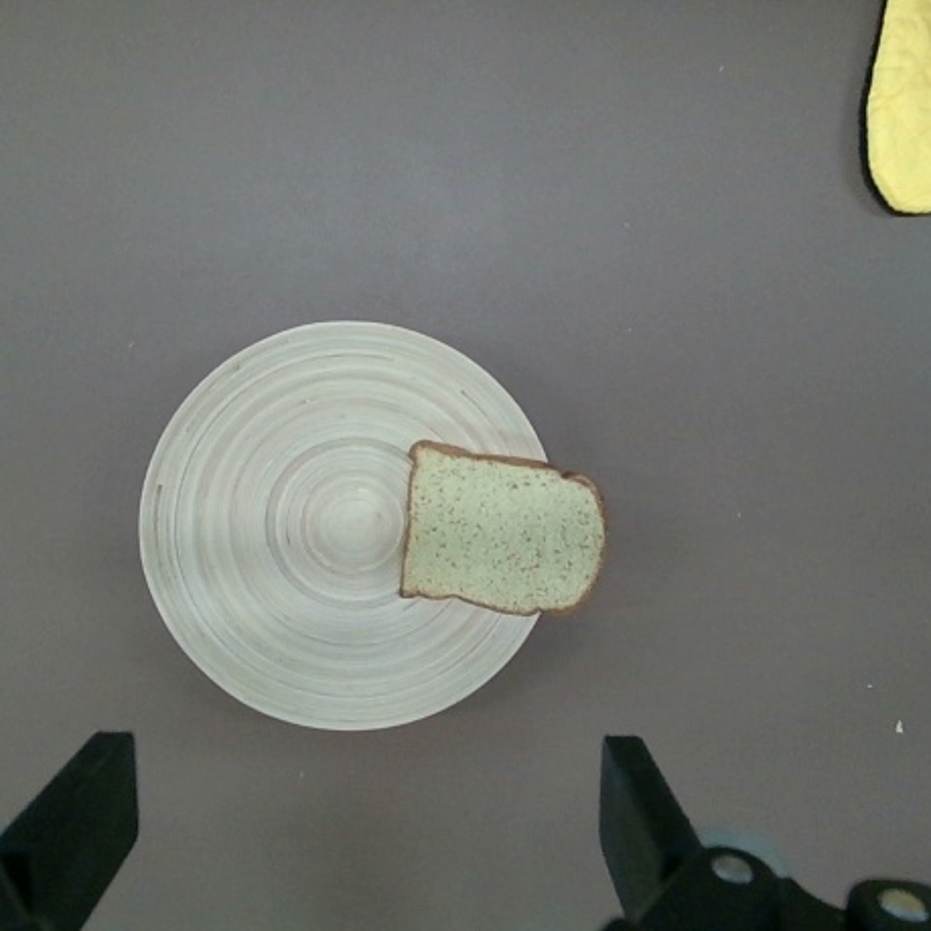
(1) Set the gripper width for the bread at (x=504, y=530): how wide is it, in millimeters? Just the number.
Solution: 139
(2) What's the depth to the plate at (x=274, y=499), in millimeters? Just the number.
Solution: 580
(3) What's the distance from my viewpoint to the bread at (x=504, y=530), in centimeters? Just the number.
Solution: 55.0
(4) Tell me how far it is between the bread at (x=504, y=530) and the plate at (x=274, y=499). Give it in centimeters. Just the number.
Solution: 16.9
